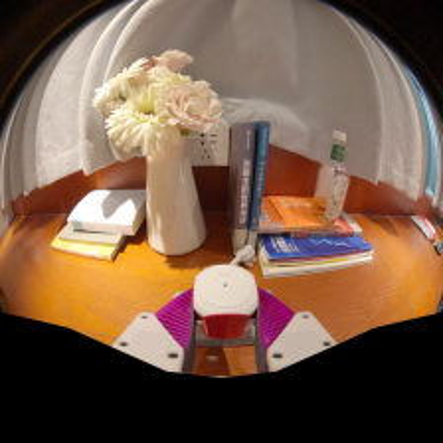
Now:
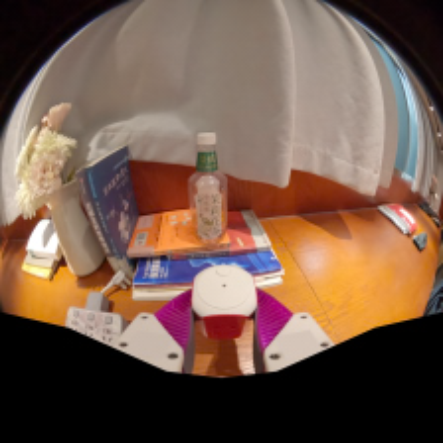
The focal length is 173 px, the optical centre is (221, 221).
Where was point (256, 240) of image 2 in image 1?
[352, 226]
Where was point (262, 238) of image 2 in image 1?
[354, 225]
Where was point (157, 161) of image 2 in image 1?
[276, 145]
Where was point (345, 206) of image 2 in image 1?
[390, 212]
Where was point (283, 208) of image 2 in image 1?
[355, 207]
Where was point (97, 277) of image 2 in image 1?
[202, 257]
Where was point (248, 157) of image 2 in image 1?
[355, 157]
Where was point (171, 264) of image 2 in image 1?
[295, 241]
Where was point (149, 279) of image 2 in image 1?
[284, 253]
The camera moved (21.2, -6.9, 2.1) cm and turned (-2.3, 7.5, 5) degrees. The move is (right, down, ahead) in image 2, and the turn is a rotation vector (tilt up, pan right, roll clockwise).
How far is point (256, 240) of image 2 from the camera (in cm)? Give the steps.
Same point in image 1: (352, 226)
Lens distortion: too large to triangulate
Depth by eye ≈ 37.0 cm
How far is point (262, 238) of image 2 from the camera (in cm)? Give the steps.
Same point in image 1: (354, 225)
Lens distortion: too large to triangulate
Depth by eye ≈ 37.6 cm
